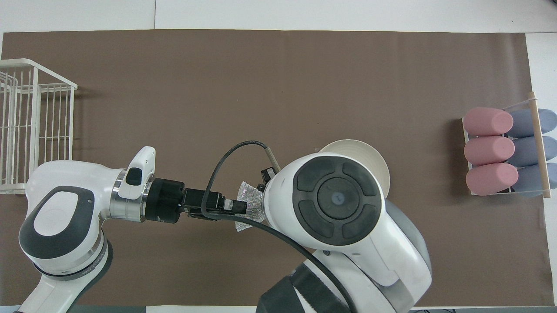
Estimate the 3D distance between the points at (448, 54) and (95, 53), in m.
1.053
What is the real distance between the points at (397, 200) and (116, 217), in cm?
69.8
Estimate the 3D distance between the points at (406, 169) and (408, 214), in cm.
12.5
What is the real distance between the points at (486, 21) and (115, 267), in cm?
130.2
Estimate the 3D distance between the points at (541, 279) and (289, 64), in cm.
92.1
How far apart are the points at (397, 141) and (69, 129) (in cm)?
94.0
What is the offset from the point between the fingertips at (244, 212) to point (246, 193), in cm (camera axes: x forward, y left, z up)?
0.6, -0.3, 3.4
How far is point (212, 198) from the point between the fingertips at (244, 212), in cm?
7.3
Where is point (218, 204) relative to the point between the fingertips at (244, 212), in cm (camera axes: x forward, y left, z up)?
-7.3, 3.2, 2.7
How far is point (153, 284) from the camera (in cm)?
81.2
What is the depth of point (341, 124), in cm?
87.2
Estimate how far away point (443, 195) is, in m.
0.844
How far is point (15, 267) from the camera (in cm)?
81.6
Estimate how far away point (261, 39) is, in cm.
89.2
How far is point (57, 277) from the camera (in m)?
0.458
